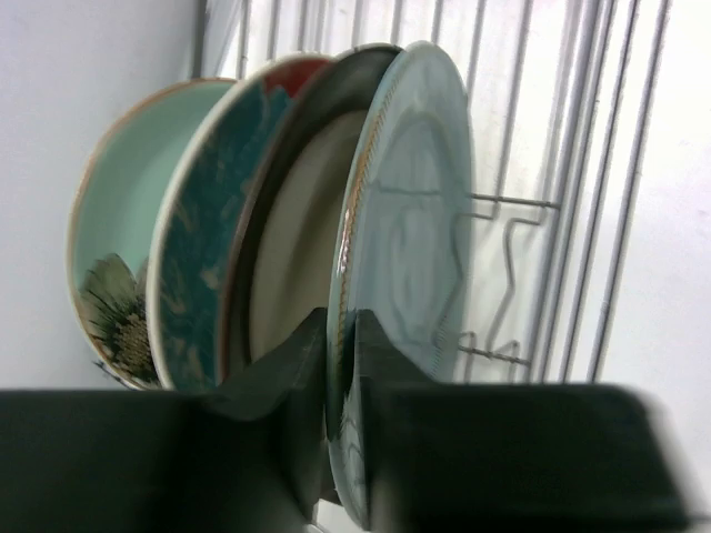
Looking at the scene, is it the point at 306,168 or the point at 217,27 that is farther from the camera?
the point at 217,27

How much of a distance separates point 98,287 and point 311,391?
157 millimetres

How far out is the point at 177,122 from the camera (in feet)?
0.72

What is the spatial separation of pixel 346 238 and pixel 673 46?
285 millimetres

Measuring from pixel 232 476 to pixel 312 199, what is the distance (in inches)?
5.29

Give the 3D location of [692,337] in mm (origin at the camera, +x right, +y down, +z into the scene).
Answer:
(216, 46, 278)

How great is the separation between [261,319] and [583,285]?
236 mm

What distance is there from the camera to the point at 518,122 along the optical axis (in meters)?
0.30

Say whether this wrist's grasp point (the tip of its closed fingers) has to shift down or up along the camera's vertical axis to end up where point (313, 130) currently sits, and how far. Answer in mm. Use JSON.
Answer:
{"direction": "up", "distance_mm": 69}

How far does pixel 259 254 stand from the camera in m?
0.15

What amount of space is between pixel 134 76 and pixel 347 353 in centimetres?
40.3

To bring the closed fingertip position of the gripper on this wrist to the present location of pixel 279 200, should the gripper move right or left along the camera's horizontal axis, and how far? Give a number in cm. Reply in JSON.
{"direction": "left", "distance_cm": 2.3}

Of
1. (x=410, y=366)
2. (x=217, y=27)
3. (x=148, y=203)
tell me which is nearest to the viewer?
(x=410, y=366)

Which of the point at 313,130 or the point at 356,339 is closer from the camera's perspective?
the point at 356,339

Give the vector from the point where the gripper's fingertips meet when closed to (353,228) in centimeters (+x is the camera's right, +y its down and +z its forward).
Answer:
(0.5, -2.7, -3.1)

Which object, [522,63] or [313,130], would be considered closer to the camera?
[313,130]

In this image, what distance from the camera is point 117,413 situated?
0.03 meters

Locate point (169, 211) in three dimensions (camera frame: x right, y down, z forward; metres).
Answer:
(-0.066, -0.019, 0.152)

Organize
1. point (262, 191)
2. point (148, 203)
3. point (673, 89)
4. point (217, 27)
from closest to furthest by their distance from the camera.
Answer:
point (262, 191) < point (148, 203) < point (673, 89) < point (217, 27)

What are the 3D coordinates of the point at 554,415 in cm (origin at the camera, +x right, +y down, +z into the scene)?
(1.5, 1.2, 3.3)

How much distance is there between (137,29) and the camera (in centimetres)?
38.6

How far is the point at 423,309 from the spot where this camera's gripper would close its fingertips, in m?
0.08

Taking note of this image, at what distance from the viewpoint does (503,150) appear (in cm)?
30.7

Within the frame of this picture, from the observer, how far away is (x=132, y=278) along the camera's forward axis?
0.22 metres

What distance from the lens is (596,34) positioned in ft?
0.94

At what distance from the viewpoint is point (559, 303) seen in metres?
0.30

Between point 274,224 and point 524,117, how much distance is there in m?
0.22
